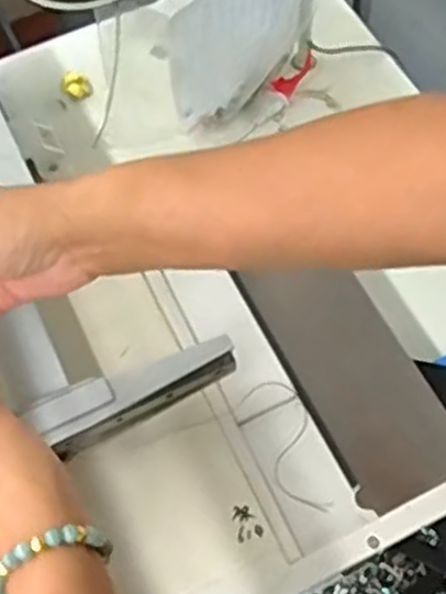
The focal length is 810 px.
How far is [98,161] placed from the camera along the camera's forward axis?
2.954ft

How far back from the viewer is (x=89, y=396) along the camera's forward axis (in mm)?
571

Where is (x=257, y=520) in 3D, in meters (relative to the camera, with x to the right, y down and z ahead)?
(0.025, 0.162, 0.587)

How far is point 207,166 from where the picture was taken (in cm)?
38.7

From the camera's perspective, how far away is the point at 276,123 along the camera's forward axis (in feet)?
3.021

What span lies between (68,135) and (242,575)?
555 mm

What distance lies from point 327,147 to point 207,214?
0.065m

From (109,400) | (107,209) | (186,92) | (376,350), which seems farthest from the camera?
(186,92)

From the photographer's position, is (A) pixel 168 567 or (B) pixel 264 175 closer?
(B) pixel 264 175

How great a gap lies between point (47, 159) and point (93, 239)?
1.698 feet

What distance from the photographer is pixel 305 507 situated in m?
0.597

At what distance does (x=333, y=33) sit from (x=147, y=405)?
615mm

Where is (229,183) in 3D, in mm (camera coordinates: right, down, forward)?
(3, -54, 382)

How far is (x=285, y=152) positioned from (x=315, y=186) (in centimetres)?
2.2

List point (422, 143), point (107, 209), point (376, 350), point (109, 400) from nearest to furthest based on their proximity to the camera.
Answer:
point (422, 143), point (107, 209), point (109, 400), point (376, 350)

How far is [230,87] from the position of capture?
899 millimetres

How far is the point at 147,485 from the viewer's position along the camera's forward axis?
23.57 inches

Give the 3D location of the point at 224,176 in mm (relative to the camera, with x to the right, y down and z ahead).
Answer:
(1, -57, 383)

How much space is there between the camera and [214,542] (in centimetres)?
58.1

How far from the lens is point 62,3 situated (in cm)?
68.1

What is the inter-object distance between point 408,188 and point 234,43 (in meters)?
0.518

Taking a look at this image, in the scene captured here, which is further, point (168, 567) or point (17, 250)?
point (168, 567)
